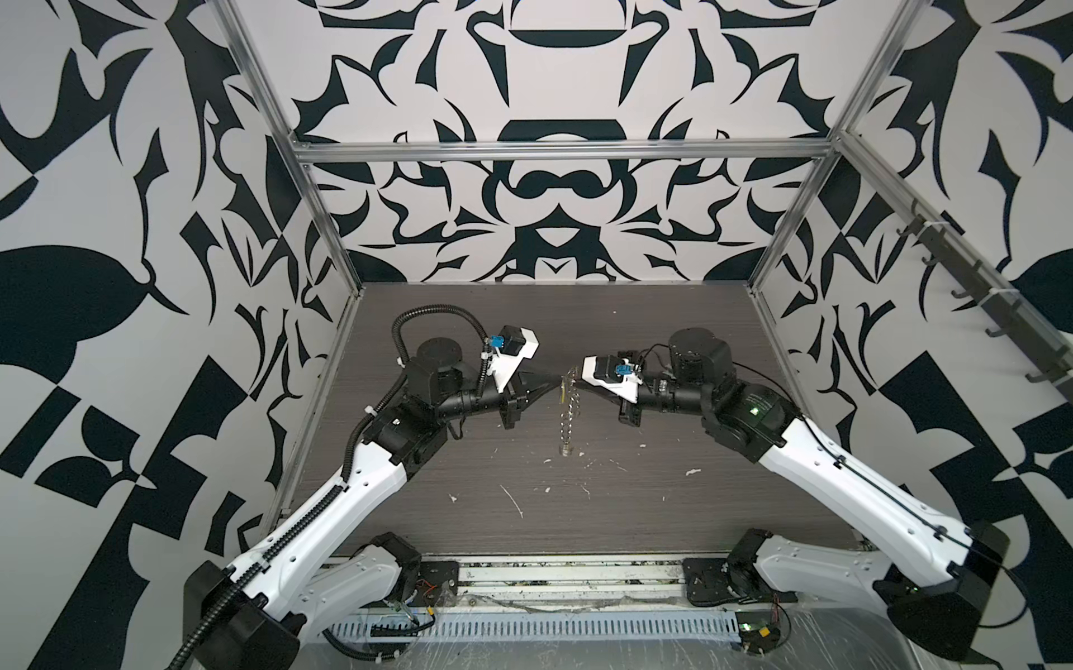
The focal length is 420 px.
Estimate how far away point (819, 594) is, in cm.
56.2
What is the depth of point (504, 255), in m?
1.197
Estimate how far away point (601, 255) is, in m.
1.208
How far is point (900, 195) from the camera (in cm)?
75.4
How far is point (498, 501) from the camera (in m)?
0.856
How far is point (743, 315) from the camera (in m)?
1.207
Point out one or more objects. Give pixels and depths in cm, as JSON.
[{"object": "metal disc with key rings", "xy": [569, 408], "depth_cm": 65.0}]
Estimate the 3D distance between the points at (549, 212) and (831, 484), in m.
0.845
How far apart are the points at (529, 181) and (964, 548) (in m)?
0.940
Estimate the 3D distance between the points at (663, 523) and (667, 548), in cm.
4.7
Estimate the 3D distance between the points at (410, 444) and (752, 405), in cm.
41.3
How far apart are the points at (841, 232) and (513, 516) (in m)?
0.934
